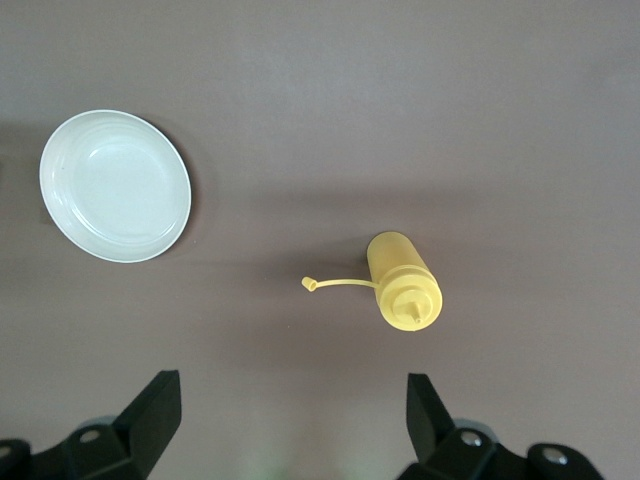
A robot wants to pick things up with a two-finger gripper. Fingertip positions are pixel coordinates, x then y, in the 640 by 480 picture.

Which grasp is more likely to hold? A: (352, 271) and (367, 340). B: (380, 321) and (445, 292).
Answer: B

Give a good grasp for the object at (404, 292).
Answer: [[378, 315], [443, 290]]

